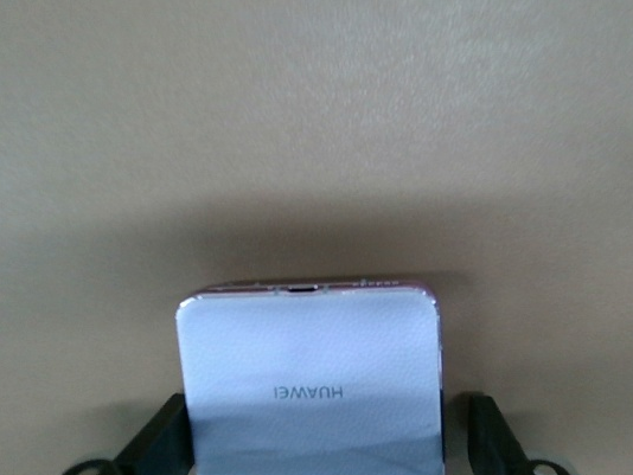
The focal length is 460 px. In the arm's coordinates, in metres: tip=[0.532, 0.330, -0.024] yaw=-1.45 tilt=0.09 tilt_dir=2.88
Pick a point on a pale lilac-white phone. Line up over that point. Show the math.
Pale lilac-white phone: pixel (313, 380)
Spot straight below the gripper: (334, 406)
Error right in the image ~ -0.002 m
Error up in the image ~ 0.026 m
Image right, in the arm's axes = (cos(yaw), sin(yaw)) = (cos(-1.45), sin(-1.45)) = (0.121, -0.993)
Image up, in the arm's axes = (-sin(yaw), cos(yaw)) = (0.993, 0.121)
Move = error right * image right + error up * image up = -0.002 * (0.121, -0.993) + 0.026 * (0.993, 0.121) = (0.026, 0.005) m
Target = tip + move = (0.532, 0.330) + (0.026, 0.005) = (0.558, 0.335) m
Length of the move = sqrt(0.026**2 + 0.005**2) = 0.026 m
Already lined up (within 0.02 m)? 0.026 >= 0.02, so no
